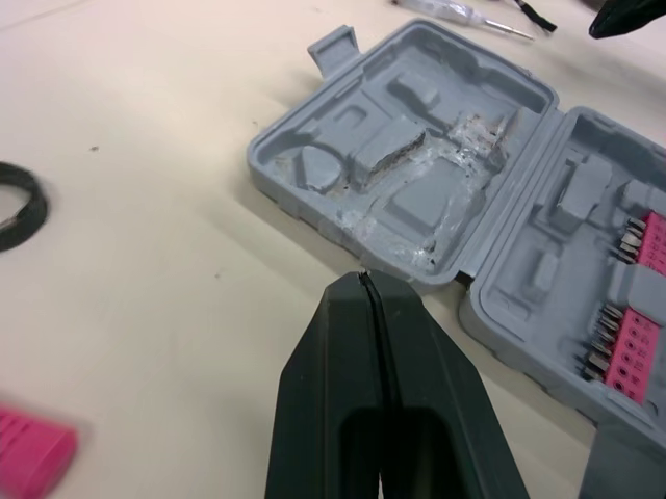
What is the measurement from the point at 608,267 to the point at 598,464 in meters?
0.10

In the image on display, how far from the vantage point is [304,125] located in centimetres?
22.5

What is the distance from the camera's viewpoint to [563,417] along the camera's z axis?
0.567 ft

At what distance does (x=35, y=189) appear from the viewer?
0.602 ft

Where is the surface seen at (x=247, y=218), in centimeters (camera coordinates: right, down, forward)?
(-4.0, -1.6, 19.9)

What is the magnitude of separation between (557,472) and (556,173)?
0.16 m

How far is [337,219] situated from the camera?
190mm

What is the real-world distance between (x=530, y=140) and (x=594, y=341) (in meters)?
0.13

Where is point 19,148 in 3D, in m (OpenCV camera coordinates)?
(-0.153, -0.051, 0.200)

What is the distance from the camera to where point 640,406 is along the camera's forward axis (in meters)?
0.16

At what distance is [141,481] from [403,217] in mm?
157

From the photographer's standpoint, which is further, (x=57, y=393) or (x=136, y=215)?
(x=136, y=215)

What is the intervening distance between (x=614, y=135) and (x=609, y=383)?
0.18 metres

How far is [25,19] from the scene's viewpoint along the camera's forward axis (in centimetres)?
25.0

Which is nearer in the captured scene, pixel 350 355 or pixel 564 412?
pixel 350 355

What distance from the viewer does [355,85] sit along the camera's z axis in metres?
0.25

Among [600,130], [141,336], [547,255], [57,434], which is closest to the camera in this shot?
[57,434]

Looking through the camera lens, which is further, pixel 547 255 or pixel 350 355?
pixel 547 255

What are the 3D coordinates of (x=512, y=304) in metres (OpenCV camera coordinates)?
(0.086, 0.025, 0.192)

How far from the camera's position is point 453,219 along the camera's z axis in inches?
8.58

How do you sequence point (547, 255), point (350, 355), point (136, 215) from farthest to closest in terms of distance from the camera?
point (547, 255), point (136, 215), point (350, 355)

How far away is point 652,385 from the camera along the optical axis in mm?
183

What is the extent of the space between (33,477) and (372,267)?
14.3cm
